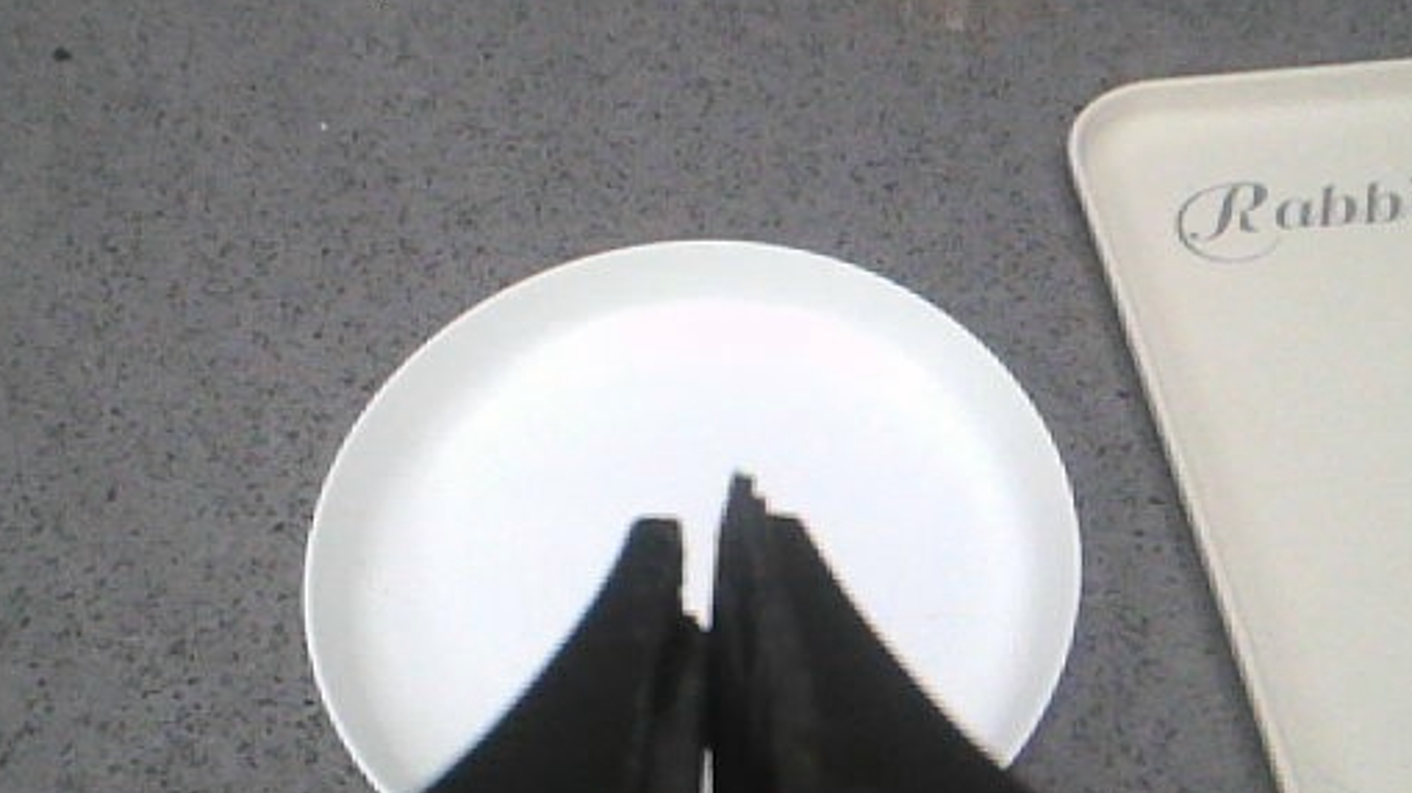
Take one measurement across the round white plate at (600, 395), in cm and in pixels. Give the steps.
Physical size ≈ 18.5 cm
Edge pixels: (311, 539), (1066, 484)
Size in pixels = √((1066 − 311)² + (539 − 484)²) = 757 px
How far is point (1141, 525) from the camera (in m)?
0.344
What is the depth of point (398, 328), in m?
0.402
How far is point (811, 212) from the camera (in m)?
0.425
